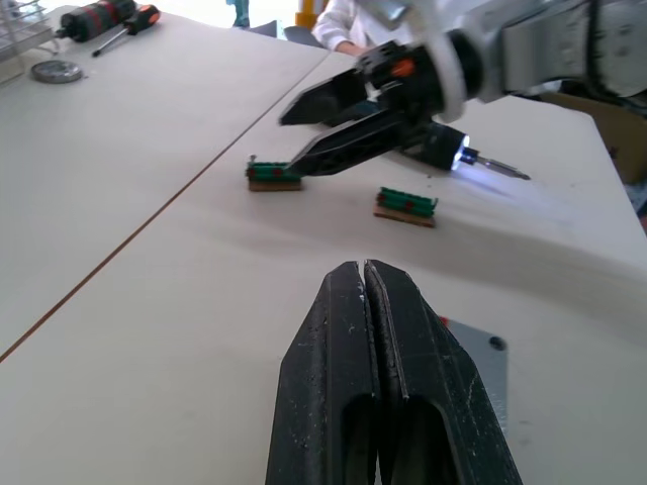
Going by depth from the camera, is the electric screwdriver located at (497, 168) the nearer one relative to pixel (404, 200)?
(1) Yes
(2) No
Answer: (2)
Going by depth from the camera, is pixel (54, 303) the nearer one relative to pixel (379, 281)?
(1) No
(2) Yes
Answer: (1)
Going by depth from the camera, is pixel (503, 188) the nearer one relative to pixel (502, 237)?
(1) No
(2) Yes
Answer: (1)
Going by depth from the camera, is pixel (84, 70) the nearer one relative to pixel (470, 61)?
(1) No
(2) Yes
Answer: (1)
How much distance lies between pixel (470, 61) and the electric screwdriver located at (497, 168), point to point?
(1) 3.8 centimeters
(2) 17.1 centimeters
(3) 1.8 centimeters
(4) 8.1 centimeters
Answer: (2)
